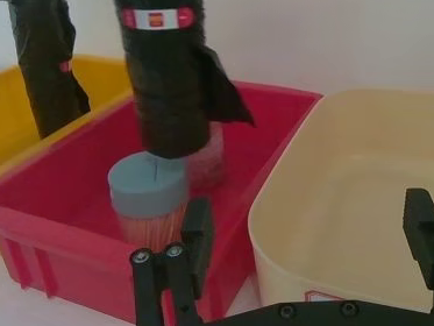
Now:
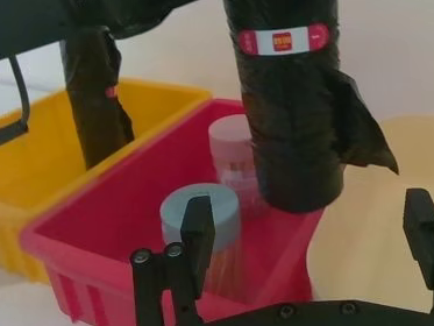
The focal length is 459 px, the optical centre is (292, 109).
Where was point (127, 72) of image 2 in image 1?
[84, 48]
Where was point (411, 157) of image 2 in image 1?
[359, 134]
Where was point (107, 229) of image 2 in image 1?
[58, 199]
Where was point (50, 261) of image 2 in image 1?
out of view
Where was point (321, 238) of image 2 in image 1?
[266, 205]
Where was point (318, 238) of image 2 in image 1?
[262, 205]
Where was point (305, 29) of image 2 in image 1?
moved
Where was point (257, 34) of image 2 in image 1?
moved
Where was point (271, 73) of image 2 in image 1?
moved
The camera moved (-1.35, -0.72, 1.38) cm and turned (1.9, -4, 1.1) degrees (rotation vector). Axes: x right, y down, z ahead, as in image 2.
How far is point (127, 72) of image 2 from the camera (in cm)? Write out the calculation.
Match in image 1: (84, 48)
Lens distortion: small
Without the rotation = (84, 48) rotated by (-1.9, 4, -1.1) degrees = (121, 69)
Disparity in x = 121 − 127 = -6 px, too small to triangulate
Depth ≈ 62.8 cm
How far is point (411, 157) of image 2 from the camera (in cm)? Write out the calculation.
Match in image 1: (359, 134)
Lens distortion: small
Without the rotation = (359, 134) rotated by (-1.9, 4, -1.1) degrees = (393, 148)
Disparity in x = 393 − 411 = -18 px
Pixels from centre = 393 − 292 = 101 px
Depth = (focal length × move right − pixels from centre × move ahead) ÷ disparity = (459 × (-1.35) − 101 × 1.38) ÷ (-18) = (-619.65 − 139.38) ÷ (-18) = -759.03 ÷ (-18) = 42.2 cm
